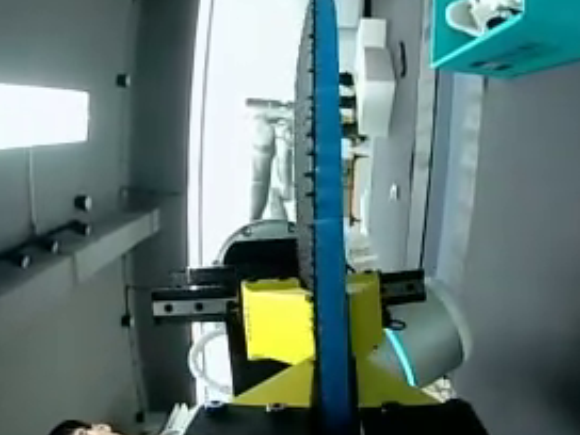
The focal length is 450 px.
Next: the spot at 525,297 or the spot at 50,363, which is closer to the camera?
the spot at 525,297
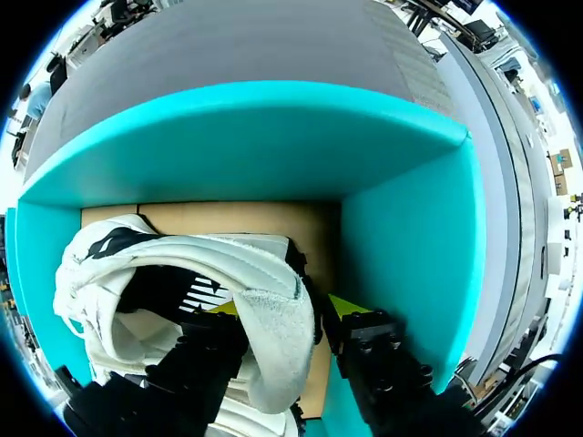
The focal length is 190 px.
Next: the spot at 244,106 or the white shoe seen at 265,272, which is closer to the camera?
the spot at 244,106
